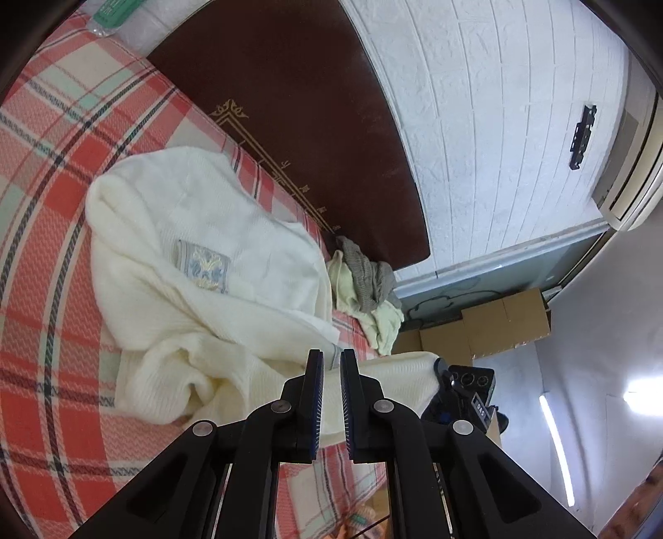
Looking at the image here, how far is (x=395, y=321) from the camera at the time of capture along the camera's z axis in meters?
0.715

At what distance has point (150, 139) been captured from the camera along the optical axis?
176 mm

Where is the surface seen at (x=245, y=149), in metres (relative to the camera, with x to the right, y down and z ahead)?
(-0.143, -0.230, 0.359)

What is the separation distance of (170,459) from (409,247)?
0.723m

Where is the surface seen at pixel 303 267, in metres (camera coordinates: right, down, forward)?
(-0.046, -0.034, 0.404)

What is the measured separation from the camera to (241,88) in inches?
10.27

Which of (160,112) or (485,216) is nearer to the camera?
(160,112)

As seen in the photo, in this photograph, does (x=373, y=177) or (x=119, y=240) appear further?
(x=373, y=177)

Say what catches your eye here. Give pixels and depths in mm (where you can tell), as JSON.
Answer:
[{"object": "red plaid bed cover", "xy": [49, 215]}, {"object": "dark brown headboard", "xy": [298, 103], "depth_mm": 304}, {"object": "cream knitted garment", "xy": [199, 232], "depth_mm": 223}]

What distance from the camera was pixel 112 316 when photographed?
12.1 cm

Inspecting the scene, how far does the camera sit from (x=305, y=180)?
448 millimetres

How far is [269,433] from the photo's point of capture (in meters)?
0.066

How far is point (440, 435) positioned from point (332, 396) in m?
0.152

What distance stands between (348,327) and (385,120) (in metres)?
0.413

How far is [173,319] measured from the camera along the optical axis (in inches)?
6.27

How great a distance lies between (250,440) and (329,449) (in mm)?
326

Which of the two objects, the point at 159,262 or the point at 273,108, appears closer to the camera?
the point at 159,262

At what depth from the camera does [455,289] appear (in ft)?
3.558
